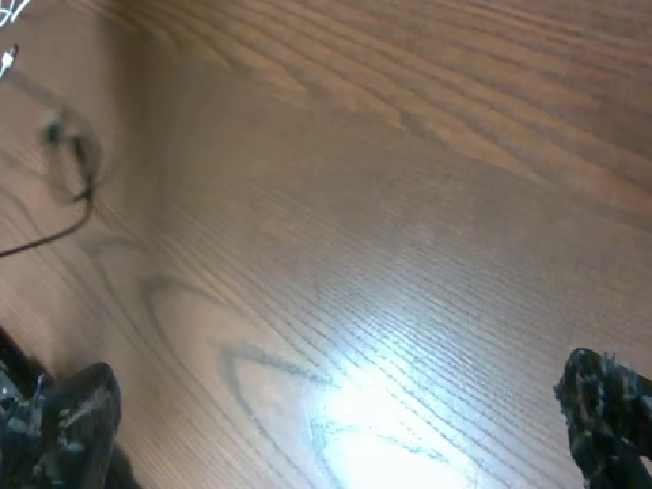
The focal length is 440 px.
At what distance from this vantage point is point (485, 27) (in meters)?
0.277

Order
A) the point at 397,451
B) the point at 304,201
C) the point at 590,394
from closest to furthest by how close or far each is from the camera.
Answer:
the point at 590,394 → the point at 397,451 → the point at 304,201

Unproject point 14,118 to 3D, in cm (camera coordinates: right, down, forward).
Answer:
(-38.5, -15.5, 54.0)

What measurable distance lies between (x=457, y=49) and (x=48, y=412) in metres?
0.293

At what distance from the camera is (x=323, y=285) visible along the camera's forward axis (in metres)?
0.324

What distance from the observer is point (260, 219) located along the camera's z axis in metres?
0.354

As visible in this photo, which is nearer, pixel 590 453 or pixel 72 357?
pixel 590 453

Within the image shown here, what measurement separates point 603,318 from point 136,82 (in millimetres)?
440

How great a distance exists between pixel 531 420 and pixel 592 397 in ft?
0.654

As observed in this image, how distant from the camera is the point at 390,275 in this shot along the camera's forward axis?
0.984 feet

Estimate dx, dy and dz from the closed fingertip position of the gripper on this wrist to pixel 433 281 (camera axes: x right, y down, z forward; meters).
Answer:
(0.070, -0.010, 0.191)

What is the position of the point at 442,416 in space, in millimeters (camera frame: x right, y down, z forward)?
(74, 109, 279)

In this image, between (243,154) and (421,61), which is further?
(243,154)

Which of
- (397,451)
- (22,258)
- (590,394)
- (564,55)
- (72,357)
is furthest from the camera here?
(22,258)

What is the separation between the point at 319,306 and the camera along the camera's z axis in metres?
0.324

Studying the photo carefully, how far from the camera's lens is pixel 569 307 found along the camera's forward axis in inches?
9.77

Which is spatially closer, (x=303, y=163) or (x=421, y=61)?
(x=421, y=61)

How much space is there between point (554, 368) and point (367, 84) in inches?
8.68

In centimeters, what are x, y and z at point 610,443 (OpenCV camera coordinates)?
(5.3, 3.7, 8.1)

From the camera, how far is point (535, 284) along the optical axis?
0.257m

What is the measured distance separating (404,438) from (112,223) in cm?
34.1

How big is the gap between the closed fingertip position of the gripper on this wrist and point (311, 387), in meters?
0.240

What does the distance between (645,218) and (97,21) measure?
1.740 feet

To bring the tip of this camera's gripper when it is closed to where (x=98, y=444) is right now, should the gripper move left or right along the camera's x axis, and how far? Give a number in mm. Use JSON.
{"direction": "left", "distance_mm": 46}

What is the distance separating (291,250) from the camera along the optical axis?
13.32 inches

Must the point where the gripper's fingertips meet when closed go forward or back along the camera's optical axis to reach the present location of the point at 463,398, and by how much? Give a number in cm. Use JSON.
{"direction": "forward", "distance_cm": 17.8}

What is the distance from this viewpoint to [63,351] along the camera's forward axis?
0.470m
